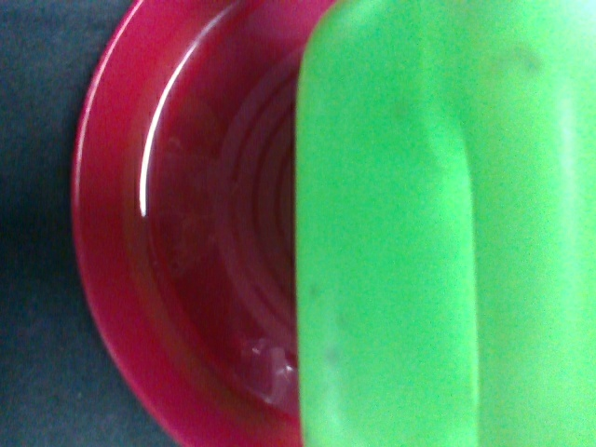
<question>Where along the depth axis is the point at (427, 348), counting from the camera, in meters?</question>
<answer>Roughly 0.095 m.</answer>
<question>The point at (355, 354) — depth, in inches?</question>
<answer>It's about 3.8 in away.</answer>
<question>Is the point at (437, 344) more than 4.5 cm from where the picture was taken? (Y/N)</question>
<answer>Y</answer>
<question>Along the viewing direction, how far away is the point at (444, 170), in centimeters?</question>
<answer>That's 9.2 cm.</answer>
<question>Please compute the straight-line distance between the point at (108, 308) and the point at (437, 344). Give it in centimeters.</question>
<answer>roughly 10.2 cm</answer>
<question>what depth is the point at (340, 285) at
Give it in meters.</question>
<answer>That's 0.096 m.</answer>
